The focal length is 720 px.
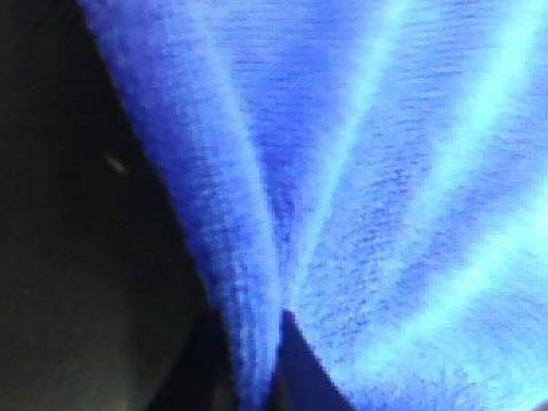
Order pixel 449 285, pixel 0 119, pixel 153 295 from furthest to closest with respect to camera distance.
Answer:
pixel 449 285, pixel 153 295, pixel 0 119

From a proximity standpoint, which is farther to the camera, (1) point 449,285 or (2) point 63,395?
(1) point 449,285

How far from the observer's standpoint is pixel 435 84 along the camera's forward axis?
0.447ft

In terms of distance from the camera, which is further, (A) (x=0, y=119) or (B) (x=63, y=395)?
(B) (x=63, y=395)

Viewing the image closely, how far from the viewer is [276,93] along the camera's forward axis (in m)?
0.121

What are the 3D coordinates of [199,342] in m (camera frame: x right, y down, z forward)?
(-0.011, 0.020, 0.104)

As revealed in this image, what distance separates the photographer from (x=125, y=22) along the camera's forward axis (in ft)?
0.350

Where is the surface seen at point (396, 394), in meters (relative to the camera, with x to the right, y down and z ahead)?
(0.026, 0.040, 0.157)

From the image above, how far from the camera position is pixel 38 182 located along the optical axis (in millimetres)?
112

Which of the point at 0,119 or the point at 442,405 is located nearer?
the point at 0,119

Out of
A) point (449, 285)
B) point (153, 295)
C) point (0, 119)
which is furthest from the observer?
point (449, 285)

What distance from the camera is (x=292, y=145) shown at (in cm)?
12.5

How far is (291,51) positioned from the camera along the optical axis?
0.394ft

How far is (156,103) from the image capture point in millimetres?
113

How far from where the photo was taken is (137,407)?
5.33 inches

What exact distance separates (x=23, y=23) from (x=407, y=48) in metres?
0.068

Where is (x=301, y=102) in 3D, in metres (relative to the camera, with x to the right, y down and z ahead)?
(0.005, -0.018, 0.123)

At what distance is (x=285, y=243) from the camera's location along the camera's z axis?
130 millimetres

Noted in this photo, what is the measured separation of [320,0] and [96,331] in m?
0.069

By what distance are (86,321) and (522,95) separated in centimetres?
9.5

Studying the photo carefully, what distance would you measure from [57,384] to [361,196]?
6.5cm
